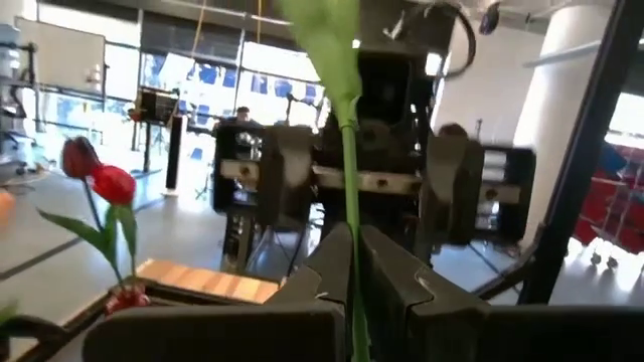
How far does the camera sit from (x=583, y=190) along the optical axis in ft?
1.657

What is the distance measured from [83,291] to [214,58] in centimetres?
347.0

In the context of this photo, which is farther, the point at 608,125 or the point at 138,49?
the point at 138,49

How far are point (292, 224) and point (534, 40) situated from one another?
5195mm

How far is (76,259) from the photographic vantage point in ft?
7.090

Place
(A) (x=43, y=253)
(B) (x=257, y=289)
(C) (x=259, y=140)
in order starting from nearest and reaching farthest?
(C) (x=259, y=140) → (B) (x=257, y=289) → (A) (x=43, y=253)

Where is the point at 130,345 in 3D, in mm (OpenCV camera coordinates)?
(-22, 18, 36)

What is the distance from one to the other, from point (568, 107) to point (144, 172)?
17.168ft

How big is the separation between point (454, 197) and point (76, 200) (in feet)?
12.420

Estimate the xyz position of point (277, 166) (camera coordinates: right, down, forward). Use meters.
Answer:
(-0.026, -0.010, 0.177)

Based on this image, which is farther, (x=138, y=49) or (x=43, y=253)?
(x=138, y=49)

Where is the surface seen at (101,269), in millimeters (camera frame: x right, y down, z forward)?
(-1462, 560, 2104)

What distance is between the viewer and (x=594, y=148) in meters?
0.492

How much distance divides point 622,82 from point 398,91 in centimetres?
47.6

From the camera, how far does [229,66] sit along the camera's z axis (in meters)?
4.450

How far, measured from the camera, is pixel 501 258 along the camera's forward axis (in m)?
3.733

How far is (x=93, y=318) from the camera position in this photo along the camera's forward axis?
53.0cm

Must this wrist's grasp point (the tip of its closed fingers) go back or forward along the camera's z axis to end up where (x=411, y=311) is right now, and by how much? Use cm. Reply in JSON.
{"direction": "back", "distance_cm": 5.2}

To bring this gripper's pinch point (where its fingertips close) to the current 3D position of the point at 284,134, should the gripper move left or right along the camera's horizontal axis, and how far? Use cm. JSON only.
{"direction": "left", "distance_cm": 3.3}

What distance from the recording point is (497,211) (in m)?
0.192

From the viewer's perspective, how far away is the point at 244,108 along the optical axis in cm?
449.9

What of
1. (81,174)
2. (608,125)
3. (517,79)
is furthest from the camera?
(517,79)

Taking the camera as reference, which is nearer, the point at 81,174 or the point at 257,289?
the point at 81,174

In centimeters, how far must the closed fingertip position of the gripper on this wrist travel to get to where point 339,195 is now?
8.8

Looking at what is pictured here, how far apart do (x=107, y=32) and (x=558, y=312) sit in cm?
565.1

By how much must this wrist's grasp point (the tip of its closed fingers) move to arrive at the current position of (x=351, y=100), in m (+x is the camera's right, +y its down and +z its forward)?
(-0.001, -0.049, 0.006)

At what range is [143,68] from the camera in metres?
4.328
